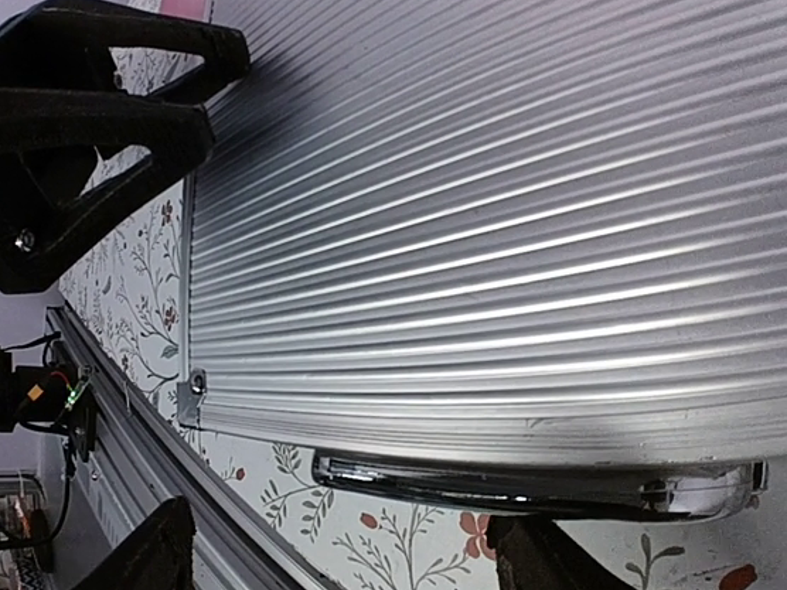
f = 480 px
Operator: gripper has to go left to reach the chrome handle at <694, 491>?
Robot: no
